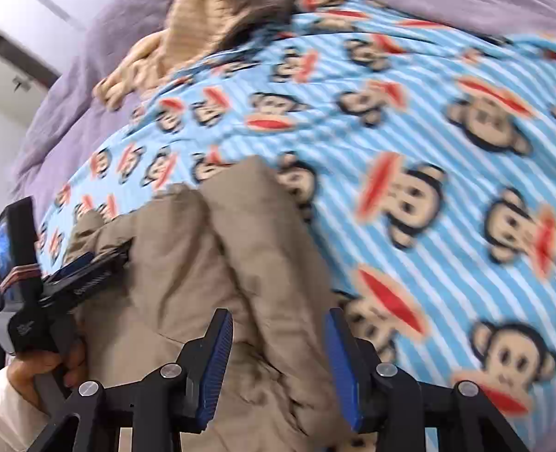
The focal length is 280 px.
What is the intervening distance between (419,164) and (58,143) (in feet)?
3.604

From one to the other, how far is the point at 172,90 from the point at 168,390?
50.8cm

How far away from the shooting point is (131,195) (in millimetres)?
432

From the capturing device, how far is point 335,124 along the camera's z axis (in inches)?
10.66

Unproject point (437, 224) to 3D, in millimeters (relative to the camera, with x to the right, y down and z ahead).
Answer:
(124, -3, 197)

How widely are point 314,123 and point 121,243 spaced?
0.728 ft

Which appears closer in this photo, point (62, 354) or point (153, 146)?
point (62, 354)

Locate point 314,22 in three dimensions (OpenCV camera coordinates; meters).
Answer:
(0.051, -0.287, 0.321)

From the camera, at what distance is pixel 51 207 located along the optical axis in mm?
551

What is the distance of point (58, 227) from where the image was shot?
20.60 inches

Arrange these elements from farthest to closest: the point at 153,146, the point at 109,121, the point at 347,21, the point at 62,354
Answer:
the point at 109,121 → the point at 153,146 → the point at 347,21 → the point at 62,354

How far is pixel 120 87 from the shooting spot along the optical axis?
22.29 inches

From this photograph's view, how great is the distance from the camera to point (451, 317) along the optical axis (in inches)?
6.70

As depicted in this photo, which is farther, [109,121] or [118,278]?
[109,121]

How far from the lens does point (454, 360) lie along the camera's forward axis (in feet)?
0.521

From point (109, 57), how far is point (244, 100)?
0.583 meters

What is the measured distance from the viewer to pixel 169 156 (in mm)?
415

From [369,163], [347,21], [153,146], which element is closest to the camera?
[369,163]

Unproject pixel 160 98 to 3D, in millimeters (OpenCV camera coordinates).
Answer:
(-211, -235, 449)

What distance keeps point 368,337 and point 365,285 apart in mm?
42

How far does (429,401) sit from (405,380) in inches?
0.42

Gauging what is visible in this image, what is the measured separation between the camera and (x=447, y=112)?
20.6 cm

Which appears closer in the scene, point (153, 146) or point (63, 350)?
point (63, 350)
